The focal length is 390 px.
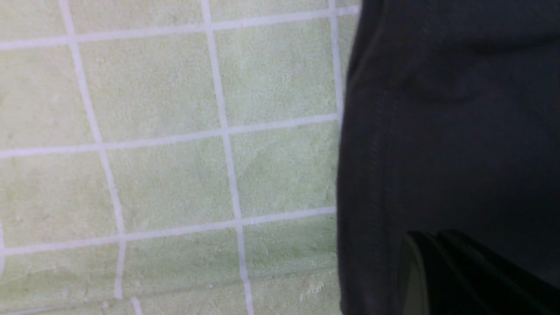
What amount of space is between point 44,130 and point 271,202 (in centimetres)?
9.4

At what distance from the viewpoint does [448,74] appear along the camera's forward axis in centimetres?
15.9

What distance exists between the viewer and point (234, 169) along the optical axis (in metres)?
0.164

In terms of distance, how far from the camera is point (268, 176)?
166 mm

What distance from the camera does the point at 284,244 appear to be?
6.77 inches

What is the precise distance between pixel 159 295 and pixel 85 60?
0.102 meters

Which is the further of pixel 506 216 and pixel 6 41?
pixel 506 216

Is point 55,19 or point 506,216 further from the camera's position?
point 506,216

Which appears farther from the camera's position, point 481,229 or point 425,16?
point 481,229

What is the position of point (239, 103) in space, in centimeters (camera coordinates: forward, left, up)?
(15.8, 1.7, 2.4)

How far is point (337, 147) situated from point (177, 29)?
0.078 metres

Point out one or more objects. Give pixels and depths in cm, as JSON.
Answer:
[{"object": "dark shirt", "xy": [437, 110], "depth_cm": 16.3}, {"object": "tablecloth", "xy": [166, 131], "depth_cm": 15.8}]

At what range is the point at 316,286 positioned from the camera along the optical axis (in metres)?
0.180

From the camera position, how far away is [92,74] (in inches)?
5.97

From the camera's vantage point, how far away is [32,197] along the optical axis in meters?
0.160

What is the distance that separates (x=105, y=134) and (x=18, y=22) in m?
0.050

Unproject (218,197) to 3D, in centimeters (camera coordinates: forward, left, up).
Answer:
(16.7, 2.7, -1.5)

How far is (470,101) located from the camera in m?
0.163
